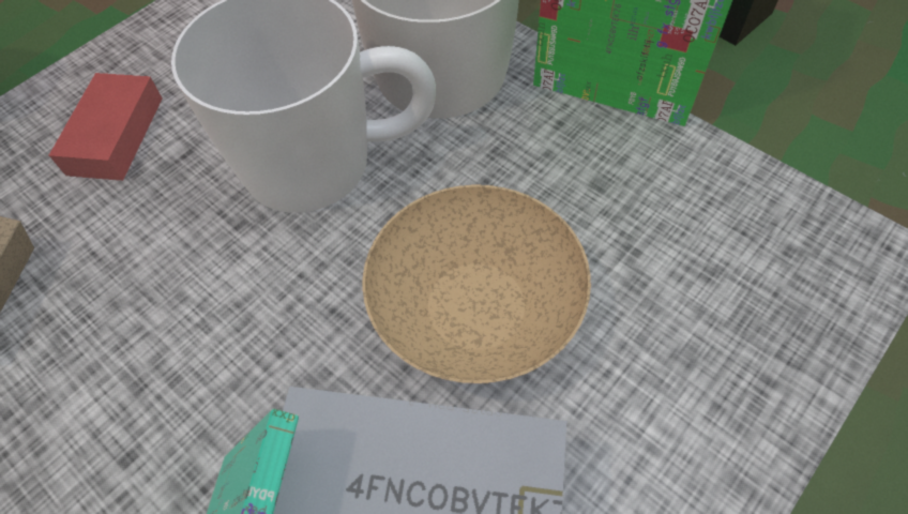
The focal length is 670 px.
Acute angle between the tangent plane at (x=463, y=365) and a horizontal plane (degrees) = 43
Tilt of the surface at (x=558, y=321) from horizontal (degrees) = 47
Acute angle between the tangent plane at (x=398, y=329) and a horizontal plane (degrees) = 46
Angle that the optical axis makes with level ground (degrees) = 58
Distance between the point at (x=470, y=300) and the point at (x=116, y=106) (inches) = 7.8
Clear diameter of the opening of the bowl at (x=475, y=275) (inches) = 3.3
